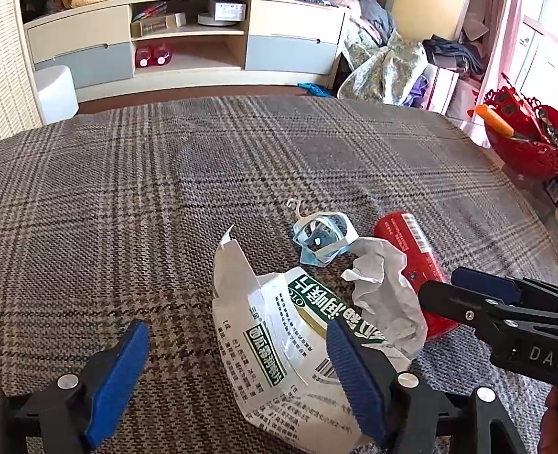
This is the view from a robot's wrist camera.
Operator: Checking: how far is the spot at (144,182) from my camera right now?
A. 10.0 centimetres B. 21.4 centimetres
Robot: B. 21.4 centimetres
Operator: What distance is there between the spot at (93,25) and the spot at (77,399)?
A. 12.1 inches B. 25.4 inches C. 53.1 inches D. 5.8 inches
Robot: C. 53.1 inches
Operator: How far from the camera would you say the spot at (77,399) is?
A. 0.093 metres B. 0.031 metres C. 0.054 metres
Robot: C. 0.054 metres
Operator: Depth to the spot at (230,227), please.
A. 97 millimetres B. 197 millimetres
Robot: B. 197 millimetres
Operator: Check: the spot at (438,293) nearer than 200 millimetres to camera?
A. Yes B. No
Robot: A. Yes
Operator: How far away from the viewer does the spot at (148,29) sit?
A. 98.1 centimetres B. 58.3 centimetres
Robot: A. 98.1 centimetres
